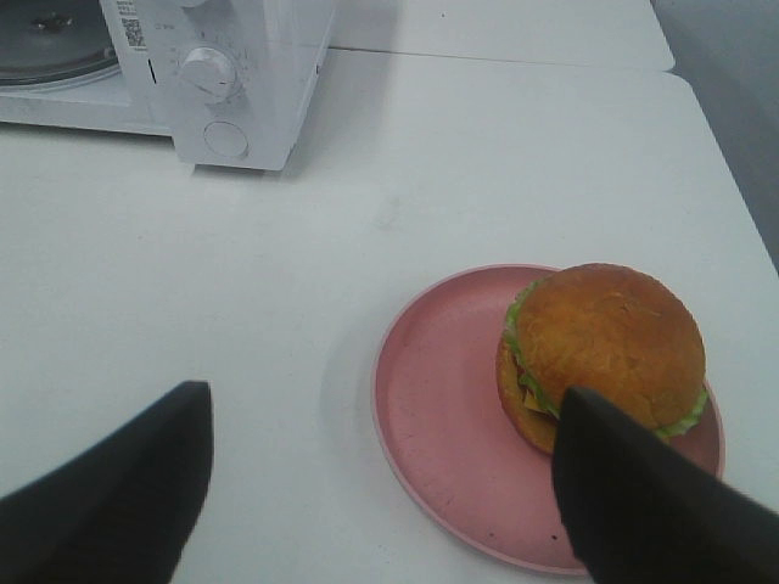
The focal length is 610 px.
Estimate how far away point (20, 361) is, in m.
0.41
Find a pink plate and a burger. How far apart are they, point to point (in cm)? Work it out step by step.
Pink plate: at (437, 415), depth ≈ 38.9 cm
Burger: at (603, 358), depth ≈ 30.7 cm
Gap across the image ≈ 9.1 cm
Depth gap = 38.9 - 30.7 = 8.2 cm
Total distance = √(gap across the image² + depth gap²) = √(9.1² + 8.2²) = 12.2 cm
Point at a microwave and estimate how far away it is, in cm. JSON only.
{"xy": [225, 73], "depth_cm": 44.0}
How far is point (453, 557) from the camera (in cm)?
33.6
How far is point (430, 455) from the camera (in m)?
0.37
